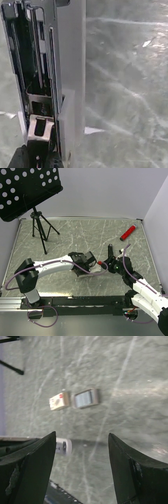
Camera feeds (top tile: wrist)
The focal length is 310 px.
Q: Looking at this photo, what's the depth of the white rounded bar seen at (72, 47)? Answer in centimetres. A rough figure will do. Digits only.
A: 13
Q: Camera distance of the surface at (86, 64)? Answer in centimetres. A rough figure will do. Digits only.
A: 20
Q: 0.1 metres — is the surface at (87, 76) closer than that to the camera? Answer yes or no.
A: No
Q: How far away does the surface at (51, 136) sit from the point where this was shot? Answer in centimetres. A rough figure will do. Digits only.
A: 14
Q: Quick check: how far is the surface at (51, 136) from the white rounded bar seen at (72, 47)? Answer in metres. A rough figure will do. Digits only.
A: 0.04
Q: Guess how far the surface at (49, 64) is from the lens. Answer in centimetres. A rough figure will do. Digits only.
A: 12
